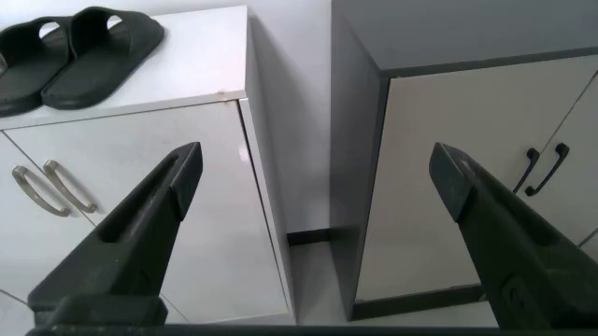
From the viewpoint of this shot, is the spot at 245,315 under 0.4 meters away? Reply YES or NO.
NO

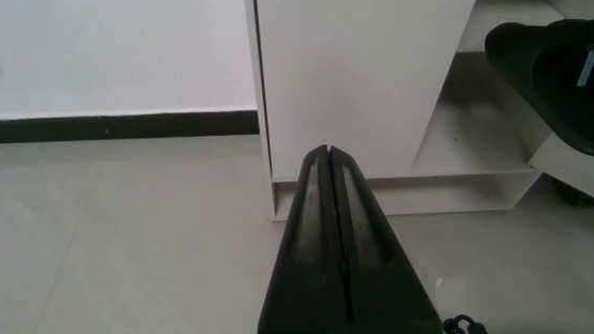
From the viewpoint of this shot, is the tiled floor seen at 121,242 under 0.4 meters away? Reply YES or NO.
NO

